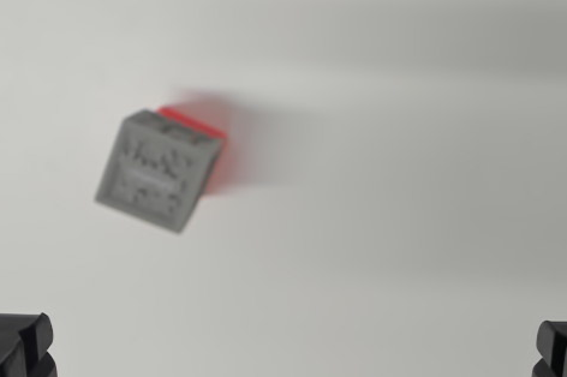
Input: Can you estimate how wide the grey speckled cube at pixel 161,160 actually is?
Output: 5.6 cm
